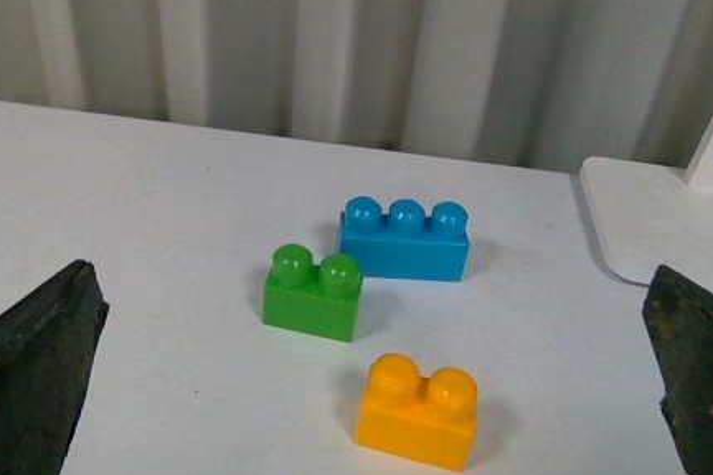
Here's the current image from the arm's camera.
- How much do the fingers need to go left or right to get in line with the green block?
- Left: 5 mm
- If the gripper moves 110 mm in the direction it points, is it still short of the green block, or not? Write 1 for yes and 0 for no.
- 1
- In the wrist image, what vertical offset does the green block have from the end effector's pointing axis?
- Down: 227 mm
